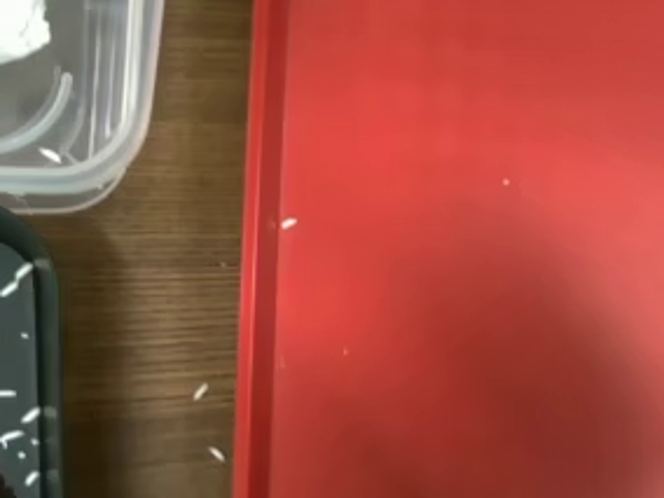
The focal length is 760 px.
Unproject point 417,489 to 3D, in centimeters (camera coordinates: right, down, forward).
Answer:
(3.3, 9.2, 28.7)

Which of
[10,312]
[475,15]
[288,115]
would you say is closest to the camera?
[10,312]

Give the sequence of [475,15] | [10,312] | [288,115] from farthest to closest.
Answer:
[475,15]
[288,115]
[10,312]

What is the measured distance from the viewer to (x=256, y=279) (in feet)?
0.886

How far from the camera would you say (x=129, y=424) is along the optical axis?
262 millimetres

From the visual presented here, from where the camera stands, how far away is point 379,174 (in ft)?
0.936

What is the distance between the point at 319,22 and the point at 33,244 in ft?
0.412

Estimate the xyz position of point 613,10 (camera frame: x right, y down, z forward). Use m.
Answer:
(0.121, -0.102, 0.315)

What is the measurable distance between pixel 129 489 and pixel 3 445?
4.3cm

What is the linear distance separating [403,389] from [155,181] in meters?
0.118

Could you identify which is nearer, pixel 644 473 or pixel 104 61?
pixel 104 61

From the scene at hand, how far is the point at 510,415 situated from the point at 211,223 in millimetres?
139

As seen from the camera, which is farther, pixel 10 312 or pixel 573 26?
pixel 573 26

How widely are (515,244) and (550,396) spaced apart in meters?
0.064

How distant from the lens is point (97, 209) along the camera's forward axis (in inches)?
10.26

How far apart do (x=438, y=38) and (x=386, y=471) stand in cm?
16.7

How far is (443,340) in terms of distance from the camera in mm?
291

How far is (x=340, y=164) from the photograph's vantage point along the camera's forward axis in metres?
0.281

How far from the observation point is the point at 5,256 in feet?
0.818

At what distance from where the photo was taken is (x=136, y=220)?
10.38 inches

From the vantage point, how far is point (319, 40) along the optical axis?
0.918 ft

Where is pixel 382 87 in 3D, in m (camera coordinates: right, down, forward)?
(0.020, -0.061, 0.286)

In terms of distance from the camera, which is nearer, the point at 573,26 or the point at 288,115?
the point at 288,115
